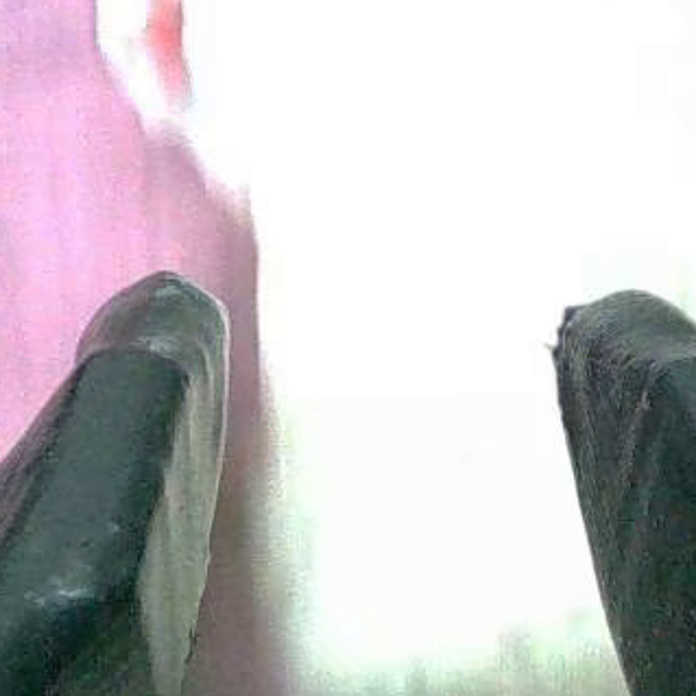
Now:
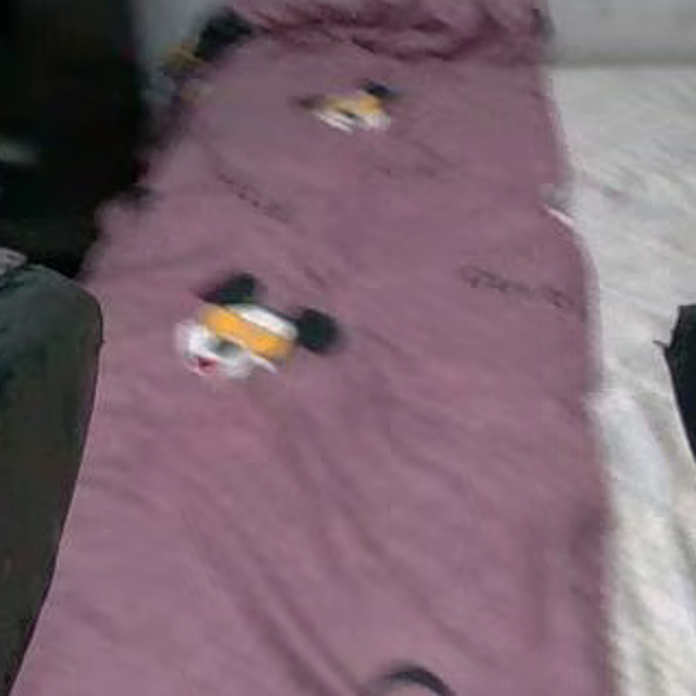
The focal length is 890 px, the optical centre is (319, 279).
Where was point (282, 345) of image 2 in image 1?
out of view
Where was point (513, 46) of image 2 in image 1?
out of view
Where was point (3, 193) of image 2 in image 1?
out of view
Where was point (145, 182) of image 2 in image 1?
out of view
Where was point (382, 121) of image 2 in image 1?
out of view
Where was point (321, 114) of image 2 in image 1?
out of view
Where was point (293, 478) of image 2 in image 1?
out of view
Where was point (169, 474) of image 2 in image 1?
out of view
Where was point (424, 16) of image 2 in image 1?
out of view
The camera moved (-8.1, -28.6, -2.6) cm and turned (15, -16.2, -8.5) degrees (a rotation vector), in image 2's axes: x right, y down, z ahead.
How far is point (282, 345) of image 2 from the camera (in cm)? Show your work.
Same point in image 1: out of view, so can't triangulate
Depth by eye: about 69.8 cm
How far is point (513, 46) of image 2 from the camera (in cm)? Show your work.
Same point in image 1: out of view, so can't triangulate
Depth by eye: about 119.2 cm
